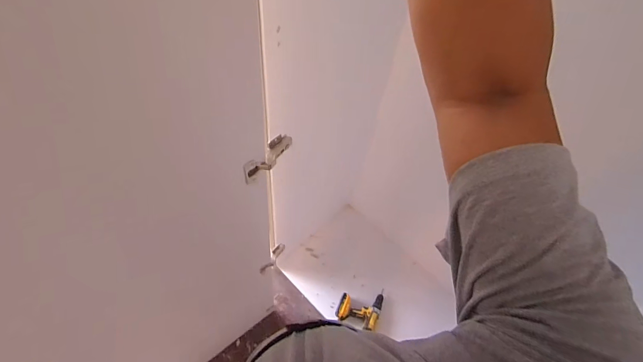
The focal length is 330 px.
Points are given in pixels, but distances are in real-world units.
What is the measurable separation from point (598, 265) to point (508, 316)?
0.063 meters

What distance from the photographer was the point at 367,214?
1.855 m

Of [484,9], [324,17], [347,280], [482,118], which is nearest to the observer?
[484,9]

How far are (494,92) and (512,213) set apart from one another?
85mm

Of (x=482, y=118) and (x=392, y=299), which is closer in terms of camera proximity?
(x=482, y=118)

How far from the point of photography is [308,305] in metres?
1.757

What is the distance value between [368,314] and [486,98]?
63.69 inches

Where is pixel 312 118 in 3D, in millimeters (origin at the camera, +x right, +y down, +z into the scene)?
(-48, -354, 1857)

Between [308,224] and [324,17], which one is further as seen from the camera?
[308,224]

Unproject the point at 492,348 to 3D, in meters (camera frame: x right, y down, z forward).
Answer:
(0.109, 0.107, 0.208)

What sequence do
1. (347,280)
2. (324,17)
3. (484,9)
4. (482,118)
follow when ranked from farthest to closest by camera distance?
(347,280) > (324,17) > (482,118) > (484,9)

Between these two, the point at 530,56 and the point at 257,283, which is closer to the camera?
the point at 530,56

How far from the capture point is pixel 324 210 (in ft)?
6.229

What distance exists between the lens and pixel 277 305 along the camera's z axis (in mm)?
1751

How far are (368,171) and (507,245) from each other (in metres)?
1.646

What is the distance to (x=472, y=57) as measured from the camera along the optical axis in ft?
0.742

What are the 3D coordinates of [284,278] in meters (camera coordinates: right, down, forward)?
(-0.202, 0.534, 1.801)

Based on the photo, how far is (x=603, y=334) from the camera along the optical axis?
0.187m

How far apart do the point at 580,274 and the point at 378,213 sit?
1643 millimetres

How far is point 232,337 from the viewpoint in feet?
5.530

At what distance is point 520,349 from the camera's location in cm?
19.8

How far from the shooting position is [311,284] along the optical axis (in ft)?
5.792

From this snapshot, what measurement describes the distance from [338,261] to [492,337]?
167.8cm
